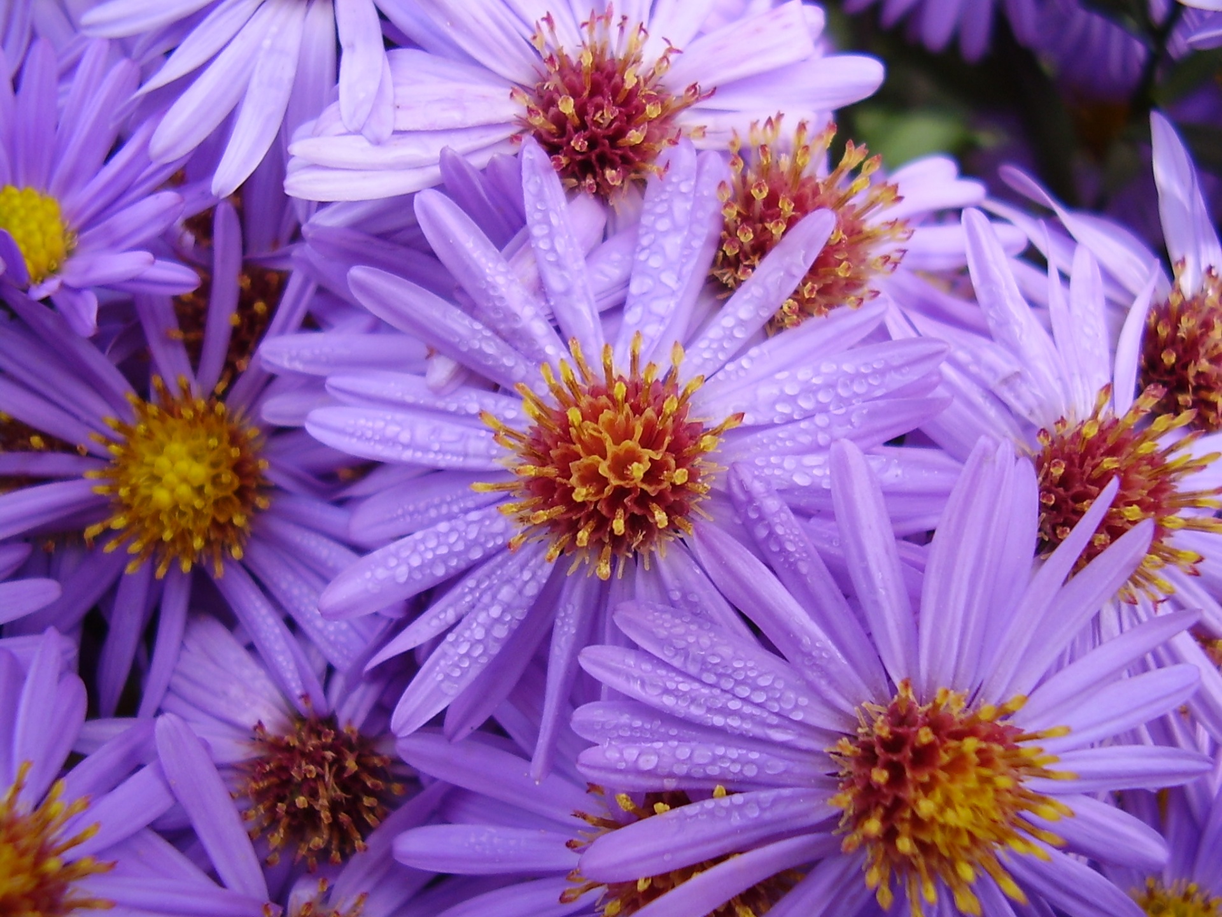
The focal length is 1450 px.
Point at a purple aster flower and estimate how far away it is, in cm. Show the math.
Location: (616, 439)
Endpoints: (323, 596), (880, 307)
Apparent size = sqrt((880 - 323)**2 + (596 - 307)**2) = 628 px
Real size ~ 3.3 cm
Depth = focal length * real size / apparent size = 1450 * 3.3 / 628 = 7.6 cm
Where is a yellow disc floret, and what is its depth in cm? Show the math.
Location: (182, 482)
Endpoints: (163, 575), (184, 382)
Apparent size = sqrt((184 - 163)**2 + (575 - 382)**2) = 194 px
Real size ~ 1.2 cm
Depth = focal length * real size / apparent size = 1450 * 1.2 / 194 = 9.0 cm
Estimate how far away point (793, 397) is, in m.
0.077
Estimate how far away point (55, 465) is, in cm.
8.5
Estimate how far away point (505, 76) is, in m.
0.081
